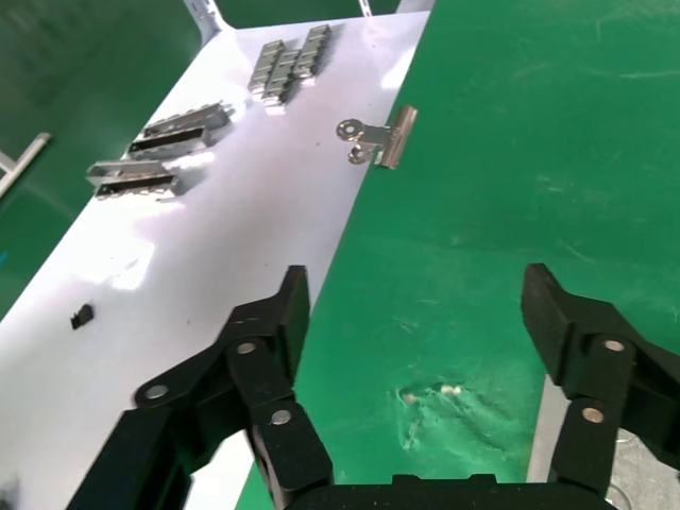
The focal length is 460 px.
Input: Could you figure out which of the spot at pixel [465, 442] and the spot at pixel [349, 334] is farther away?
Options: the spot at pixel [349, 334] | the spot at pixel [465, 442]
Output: the spot at pixel [349, 334]
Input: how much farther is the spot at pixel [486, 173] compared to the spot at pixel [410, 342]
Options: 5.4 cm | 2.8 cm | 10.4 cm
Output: 5.4 cm
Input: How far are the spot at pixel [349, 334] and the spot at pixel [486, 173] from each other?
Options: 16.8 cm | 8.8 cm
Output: 16.8 cm
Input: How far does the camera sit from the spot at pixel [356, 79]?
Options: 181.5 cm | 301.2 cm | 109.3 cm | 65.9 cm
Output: 65.9 cm
